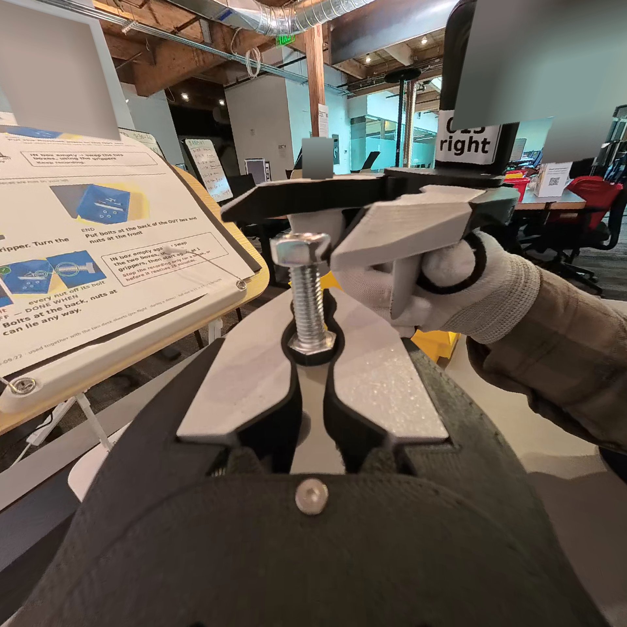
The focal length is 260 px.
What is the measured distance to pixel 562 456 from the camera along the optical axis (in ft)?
0.906

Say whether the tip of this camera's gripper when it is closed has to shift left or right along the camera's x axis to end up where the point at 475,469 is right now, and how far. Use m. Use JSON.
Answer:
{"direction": "right", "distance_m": 0.035}

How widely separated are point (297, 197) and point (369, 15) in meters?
5.023

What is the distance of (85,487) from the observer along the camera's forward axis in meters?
0.289

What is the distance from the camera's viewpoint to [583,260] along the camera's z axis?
2.656 m

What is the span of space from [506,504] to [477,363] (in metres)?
0.226

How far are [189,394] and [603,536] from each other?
34.8cm

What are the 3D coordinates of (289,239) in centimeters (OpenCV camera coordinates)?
(-0.7, -2.1, 7.3)

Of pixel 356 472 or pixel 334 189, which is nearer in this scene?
pixel 334 189

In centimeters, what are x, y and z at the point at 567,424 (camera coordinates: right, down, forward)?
(22.4, 9.8, 23.1)

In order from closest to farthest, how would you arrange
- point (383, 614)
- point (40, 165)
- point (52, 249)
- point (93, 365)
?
point (383, 614) < point (93, 365) < point (52, 249) < point (40, 165)

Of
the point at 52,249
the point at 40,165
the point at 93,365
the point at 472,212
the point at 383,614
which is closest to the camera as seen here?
the point at 383,614

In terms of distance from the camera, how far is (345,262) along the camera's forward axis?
0.263ft

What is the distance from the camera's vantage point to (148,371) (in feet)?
5.445

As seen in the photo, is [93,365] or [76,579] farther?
[93,365]

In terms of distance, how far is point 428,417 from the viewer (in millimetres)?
67

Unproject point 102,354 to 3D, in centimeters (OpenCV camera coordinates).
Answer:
(-16.2, 3.2, 20.2)

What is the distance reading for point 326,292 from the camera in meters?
0.122

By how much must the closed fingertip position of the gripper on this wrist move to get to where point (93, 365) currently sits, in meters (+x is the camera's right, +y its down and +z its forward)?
(-0.168, 0.051, 0.058)

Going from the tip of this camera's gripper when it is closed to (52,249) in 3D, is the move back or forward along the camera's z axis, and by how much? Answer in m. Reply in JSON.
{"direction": "forward", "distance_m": 0.095}

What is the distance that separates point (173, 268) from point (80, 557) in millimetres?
287

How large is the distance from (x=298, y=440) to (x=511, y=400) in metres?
0.281

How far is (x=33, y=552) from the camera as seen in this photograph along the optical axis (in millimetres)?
242

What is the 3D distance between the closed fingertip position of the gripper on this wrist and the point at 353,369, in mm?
69

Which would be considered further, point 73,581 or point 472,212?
point 472,212

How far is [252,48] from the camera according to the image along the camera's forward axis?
13.893 ft

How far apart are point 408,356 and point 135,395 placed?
0.468 meters
